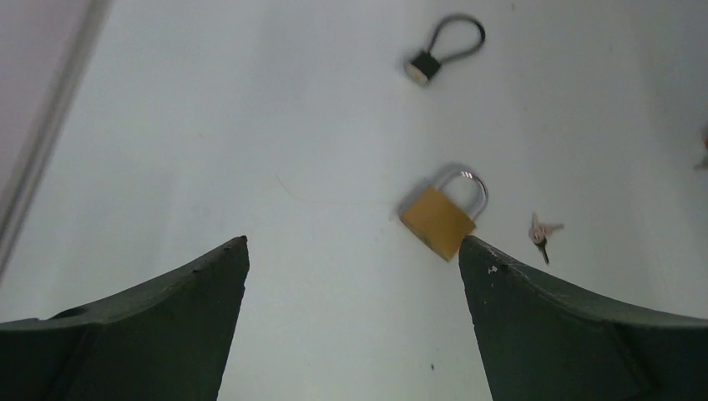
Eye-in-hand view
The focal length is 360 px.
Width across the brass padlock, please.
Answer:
63 millimeters
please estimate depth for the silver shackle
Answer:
410 millimeters
